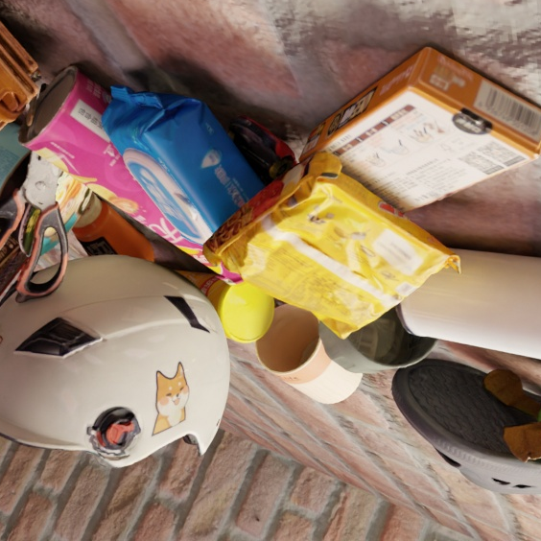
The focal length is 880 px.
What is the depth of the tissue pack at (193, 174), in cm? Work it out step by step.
Edge pixels: (111, 86), (222, 224)
True size parallel to the image plane ≈ 12.0 cm
Size in pixels = sqrt((222 - 111)^2 + (224 - 86)^2) = 177 px
Distance = focal length * true size / size in pixels = 880 * 12.0 / 177 = 59.7 cm
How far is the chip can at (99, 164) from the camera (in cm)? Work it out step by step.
Edge pixels: (19, 134), (215, 268)
True size parallel to the image plane ≈ 18.2 cm
Size in pixels = sqrt((215 - 19)^2 + (268 - 134)^2) = 237 px
Distance = focal length * true size / size in pixels = 880 * 18.2 / 237 = 67.6 cm
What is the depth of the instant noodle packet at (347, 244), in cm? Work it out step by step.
Edge pixels: (205, 244), (459, 266)
True size parallel to the image plane ≈ 15.9 cm
Size in pixels = sqrt((459 - 205)^2 + (266 - 244)^2) = 255 px
Distance = focal length * true size / size in pixels = 880 * 15.9 / 255 = 54.9 cm
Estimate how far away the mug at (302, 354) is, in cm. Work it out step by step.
Edge pixels: (269, 327), (356, 390)
True size parallel to the image plane ≈ 12.0 cm
Size in pixels = sqrt((356 - 269)^2 + (390 - 327)^2) = 107 px
Distance = focal length * true size / size in pixels = 880 * 12.0 / 107 = 98.7 cm
